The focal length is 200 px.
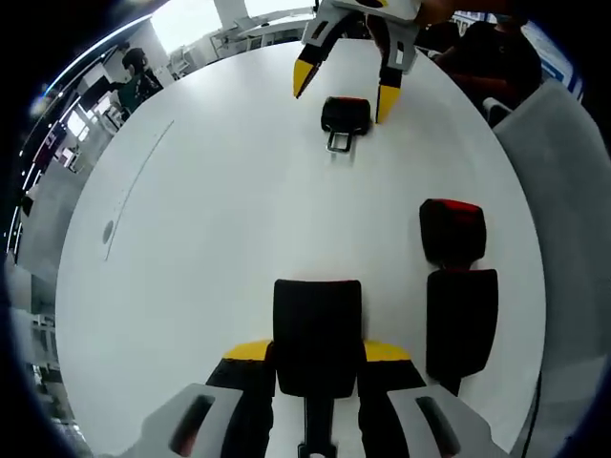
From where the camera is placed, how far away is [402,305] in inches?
5.16

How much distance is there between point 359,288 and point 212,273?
12.0cm

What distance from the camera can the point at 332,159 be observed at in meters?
0.179

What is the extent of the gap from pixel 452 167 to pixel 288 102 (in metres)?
0.218

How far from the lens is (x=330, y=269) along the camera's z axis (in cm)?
14.6

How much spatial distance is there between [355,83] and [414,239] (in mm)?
254

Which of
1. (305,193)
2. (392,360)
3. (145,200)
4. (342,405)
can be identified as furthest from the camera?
(145,200)

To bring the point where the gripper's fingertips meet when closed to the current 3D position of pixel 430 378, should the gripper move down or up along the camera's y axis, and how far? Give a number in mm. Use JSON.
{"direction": "down", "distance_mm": 41}

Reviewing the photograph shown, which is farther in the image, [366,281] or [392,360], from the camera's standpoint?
[366,281]

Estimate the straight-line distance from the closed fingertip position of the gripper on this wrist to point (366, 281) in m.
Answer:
0.053

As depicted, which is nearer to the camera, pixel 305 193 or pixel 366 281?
pixel 366 281

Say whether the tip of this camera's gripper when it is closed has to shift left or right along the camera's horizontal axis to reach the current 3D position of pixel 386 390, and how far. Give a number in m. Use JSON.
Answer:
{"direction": "right", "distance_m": 0.023}

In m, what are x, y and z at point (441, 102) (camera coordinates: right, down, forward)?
(0.196, -0.217, 0.207)

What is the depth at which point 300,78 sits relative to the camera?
0.158 meters

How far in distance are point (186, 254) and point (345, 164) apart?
0.559 ft

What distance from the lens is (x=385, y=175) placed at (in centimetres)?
16.8

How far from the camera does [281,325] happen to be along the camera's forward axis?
0.332ft

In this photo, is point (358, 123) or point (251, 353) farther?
point (358, 123)

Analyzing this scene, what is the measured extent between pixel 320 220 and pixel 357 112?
0.122 meters

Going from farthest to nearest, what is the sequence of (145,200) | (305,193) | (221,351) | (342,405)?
(145,200), (305,193), (221,351), (342,405)

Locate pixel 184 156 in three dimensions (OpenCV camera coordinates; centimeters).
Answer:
(-17.3, -11.8, 21.3)

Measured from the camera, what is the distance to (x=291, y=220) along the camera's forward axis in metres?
0.162

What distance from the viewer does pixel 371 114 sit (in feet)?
0.653

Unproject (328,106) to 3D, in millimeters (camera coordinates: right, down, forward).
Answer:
(16, -142, 174)

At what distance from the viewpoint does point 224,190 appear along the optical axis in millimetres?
181

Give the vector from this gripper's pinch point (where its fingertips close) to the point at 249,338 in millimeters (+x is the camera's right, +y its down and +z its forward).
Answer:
(-51, 12, 18)

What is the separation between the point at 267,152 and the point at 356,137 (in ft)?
0.307
